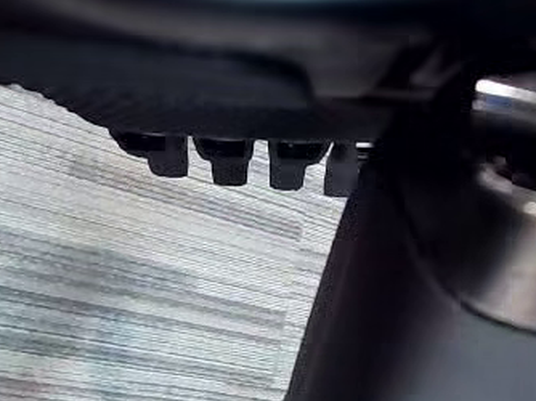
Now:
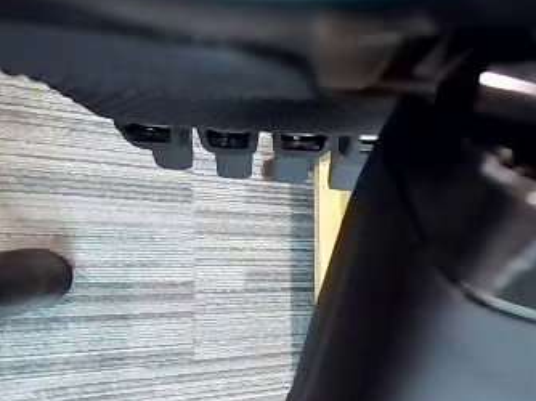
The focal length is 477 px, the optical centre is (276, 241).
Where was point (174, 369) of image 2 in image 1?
[251, 391]
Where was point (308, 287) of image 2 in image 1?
hidden
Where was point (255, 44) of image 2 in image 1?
on the gripper
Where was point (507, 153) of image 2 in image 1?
on the gripper
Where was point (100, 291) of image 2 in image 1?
[205, 301]
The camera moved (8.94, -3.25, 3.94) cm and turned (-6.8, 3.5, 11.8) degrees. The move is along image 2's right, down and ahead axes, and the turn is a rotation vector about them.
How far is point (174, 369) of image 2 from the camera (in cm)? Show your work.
Same point in image 1: (251, 391)
Lens distortion: small
Corrected for the turn = (251, 391) rotated by (6.8, -3.5, -11.8) degrees = (248, 336)
Disparity in x = 248 - 174 = 74 px
Pixels from centre = 248 - 276 = -28 px
Depth = (focal length · move right - pixels from centre · move ahead) / disparity = (477 · 8.94 - (-28) · 3.94) / 74 = (4264.38 - (-110.32)) / 74 = 4374.7 / 74 = 59.1 cm
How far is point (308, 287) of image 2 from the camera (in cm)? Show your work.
Same point in image 1: hidden, so can't triangulate
Depth ≈ 66.9 cm
